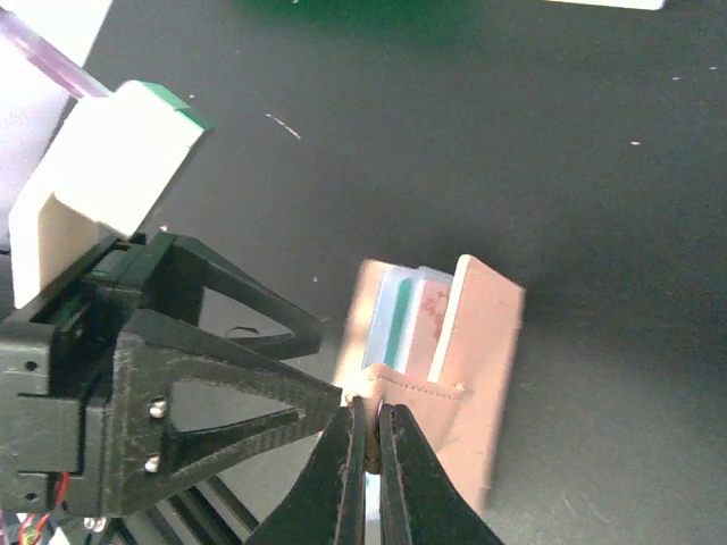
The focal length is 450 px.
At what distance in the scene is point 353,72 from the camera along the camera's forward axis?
285mm

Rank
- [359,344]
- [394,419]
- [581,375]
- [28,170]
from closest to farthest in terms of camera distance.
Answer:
[394,419] < [581,375] < [359,344] < [28,170]

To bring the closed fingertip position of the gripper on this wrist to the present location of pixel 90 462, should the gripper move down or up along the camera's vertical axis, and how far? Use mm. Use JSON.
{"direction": "down", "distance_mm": 22}

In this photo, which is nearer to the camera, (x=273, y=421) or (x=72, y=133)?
(x=72, y=133)

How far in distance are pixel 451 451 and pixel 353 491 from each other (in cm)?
11.9

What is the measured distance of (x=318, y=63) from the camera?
0.302 metres

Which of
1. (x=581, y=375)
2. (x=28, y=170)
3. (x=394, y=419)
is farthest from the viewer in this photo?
(x=28, y=170)

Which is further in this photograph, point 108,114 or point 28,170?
point 28,170

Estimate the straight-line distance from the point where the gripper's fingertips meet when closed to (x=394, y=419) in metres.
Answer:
0.014

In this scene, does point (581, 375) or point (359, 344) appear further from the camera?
point (359, 344)

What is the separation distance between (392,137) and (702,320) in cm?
17.6

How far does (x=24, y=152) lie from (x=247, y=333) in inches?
16.77

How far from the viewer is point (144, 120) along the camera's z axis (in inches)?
4.81

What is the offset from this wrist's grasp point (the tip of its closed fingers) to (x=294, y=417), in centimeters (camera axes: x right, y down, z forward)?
(-2.6, 1.8, 6.3)

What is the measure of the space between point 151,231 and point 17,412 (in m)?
0.260

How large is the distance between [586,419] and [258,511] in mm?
188

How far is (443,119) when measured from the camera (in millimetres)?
247

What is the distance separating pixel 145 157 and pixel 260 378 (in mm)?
75

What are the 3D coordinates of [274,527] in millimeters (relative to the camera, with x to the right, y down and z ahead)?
(-10, 30, 51)

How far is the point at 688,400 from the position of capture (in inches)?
6.76

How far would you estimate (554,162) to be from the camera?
0.700ft

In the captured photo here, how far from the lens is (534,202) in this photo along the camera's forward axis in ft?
0.704

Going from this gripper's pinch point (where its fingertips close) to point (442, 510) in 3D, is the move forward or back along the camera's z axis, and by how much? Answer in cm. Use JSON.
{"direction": "back", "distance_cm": 4.1}

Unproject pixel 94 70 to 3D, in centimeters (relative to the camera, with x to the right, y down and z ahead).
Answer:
(-27.6, -21.2, 45.9)

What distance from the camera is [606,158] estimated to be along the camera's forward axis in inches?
7.97

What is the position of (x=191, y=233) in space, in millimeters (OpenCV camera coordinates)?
(-126, -31, 334)

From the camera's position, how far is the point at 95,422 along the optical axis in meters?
0.124
